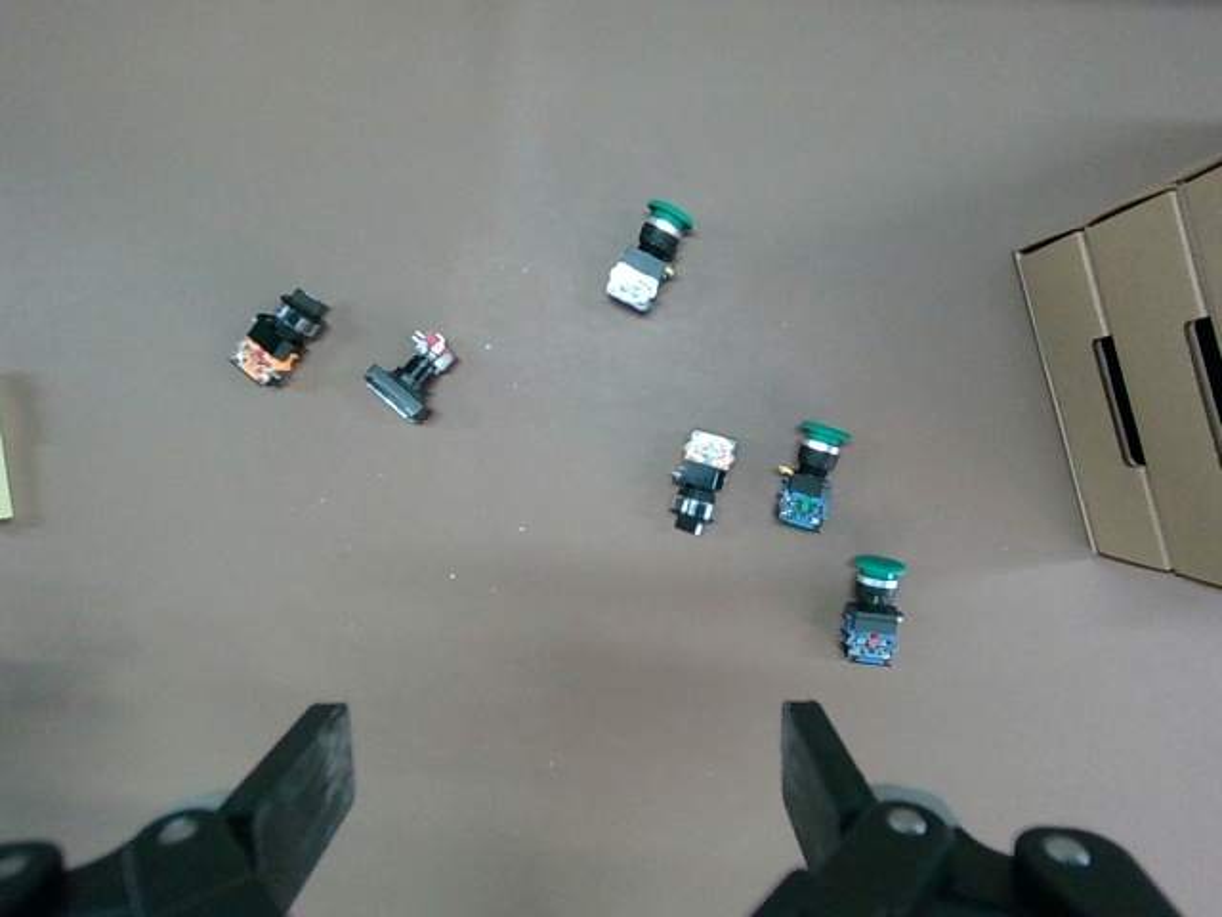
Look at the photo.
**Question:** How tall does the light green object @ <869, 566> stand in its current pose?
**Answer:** 3.1 cm

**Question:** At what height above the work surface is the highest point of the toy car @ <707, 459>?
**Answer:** 2.2 cm

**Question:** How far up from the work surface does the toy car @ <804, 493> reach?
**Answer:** 2.5 cm

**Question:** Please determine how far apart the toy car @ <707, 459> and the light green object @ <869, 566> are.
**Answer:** 14.2 cm

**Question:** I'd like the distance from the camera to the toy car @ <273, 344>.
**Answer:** 55.7 cm

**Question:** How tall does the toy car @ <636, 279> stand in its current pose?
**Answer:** 2.5 cm

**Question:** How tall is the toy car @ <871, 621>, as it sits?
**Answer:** 3.1 cm

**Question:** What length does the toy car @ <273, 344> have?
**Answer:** 7.6 cm

